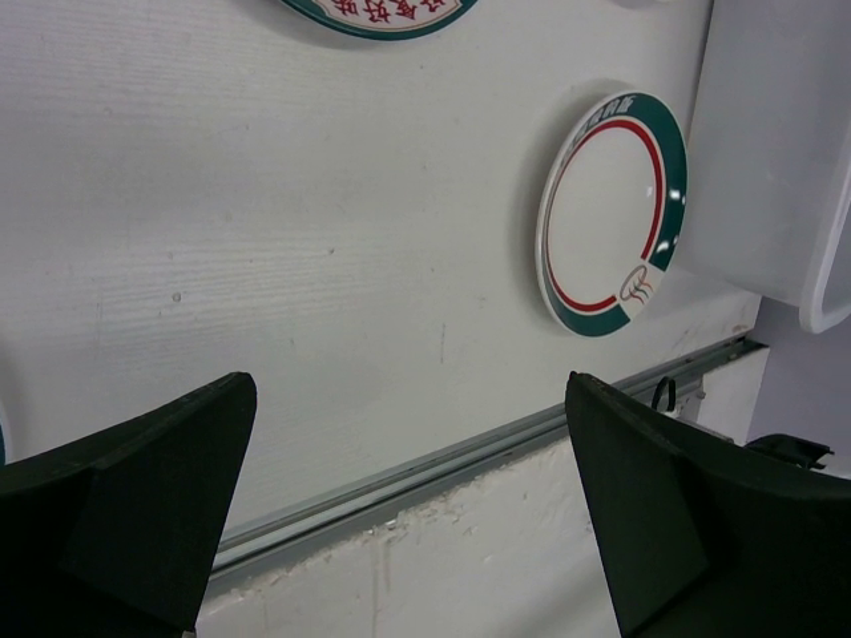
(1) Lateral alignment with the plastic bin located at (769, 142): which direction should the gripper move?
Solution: Right.
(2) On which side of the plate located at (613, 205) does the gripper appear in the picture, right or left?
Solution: Left.
